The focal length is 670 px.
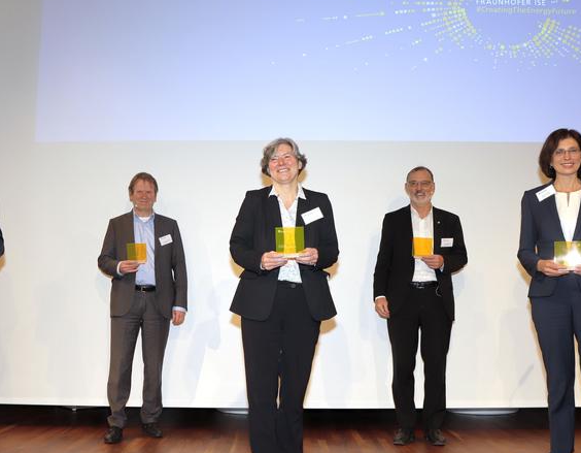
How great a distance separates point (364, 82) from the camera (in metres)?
4.88

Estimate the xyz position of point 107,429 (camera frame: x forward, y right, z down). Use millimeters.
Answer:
(4537, -1247, 1383)

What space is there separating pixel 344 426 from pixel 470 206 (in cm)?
181

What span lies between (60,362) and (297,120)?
247 centimetres

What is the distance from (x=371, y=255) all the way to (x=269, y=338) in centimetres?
203

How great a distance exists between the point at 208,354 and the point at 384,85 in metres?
2.32

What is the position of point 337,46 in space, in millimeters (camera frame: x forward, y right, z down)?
(4894, 339, -1304)

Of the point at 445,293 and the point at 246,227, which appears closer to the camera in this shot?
the point at 246,227

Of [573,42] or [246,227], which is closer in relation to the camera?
[246,227]

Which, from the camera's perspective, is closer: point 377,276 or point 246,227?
point 246,227

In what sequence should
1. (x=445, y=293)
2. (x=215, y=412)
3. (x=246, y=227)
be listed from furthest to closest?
(x=215, y=412), (x=445, y=293), (x=246, y=227)

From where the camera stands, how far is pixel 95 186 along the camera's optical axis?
16.1 ft

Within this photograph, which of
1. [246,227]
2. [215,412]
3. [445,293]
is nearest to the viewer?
[246,227]

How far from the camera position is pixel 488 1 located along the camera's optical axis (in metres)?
4.85

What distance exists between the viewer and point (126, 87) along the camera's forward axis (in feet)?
16.0

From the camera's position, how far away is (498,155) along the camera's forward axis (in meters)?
4.92

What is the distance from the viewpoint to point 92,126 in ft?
16.0

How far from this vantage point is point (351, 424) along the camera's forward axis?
4805mm

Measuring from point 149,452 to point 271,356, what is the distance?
134cm

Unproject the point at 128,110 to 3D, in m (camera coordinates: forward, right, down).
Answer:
(4.88, -1.19, -0.85)

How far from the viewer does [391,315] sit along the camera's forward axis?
14.3 ft

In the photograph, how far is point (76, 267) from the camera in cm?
489

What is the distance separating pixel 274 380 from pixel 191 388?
198 cm
